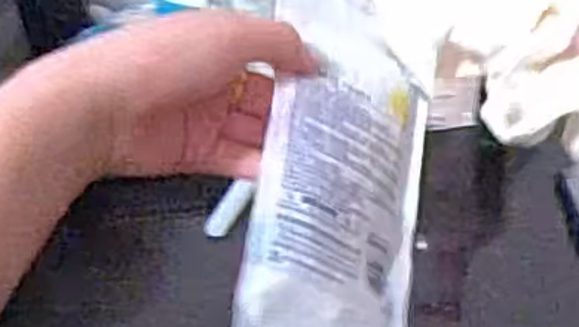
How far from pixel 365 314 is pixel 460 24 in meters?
0.13

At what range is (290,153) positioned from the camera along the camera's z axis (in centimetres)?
37.0

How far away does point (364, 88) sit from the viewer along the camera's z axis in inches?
15.99

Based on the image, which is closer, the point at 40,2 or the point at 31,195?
the point at 31,195

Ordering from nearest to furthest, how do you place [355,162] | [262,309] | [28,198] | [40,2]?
[28,198] < [262,309] < [355,162] < [40,2]

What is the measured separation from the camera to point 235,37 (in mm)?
362

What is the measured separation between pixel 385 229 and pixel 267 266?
0.235 feet

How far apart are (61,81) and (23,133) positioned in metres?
0.03

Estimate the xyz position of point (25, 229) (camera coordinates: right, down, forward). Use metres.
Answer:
(-0.088, 0.022, 0.305)

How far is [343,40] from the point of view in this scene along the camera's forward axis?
418 millimetres

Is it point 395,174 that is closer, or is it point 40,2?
point 395,174

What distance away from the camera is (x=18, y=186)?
299mm

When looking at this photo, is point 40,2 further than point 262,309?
Yes

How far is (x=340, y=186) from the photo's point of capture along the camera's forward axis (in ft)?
1.24

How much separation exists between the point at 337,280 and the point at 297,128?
2.57 inches

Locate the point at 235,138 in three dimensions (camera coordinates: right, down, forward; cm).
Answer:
(-2.4, -1.1, 40.1)

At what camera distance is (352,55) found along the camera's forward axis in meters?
0.41

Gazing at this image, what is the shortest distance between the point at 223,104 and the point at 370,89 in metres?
0.07

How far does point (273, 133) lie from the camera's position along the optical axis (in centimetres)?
37.0

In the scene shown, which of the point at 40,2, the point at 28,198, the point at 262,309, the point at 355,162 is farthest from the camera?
the point at 40,2

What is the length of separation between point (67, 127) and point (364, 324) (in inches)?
5.83

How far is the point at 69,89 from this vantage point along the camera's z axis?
0.32 m

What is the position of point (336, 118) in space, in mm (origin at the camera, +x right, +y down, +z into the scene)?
(20, -20, 390)
